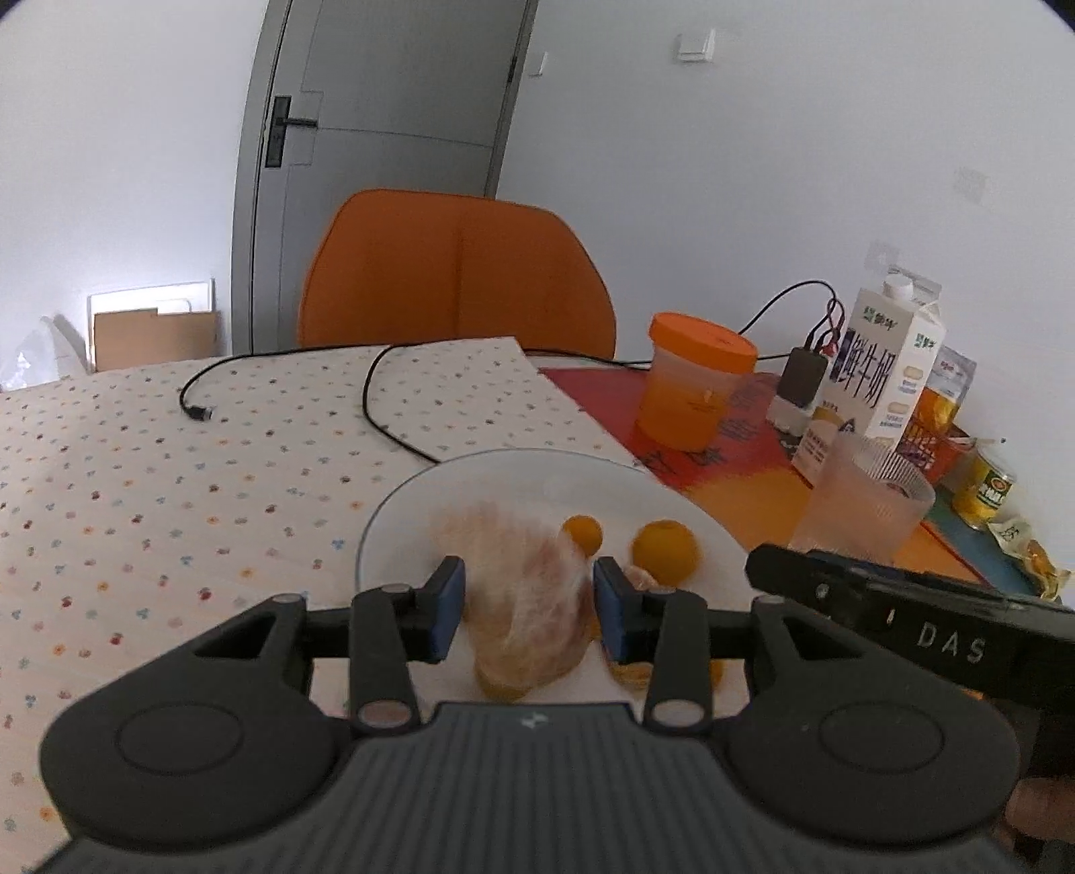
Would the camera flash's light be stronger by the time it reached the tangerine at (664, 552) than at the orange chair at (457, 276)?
Yes
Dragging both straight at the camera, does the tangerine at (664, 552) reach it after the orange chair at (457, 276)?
No
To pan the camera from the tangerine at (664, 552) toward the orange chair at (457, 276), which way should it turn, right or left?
Left
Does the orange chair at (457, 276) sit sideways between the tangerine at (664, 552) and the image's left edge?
Yes
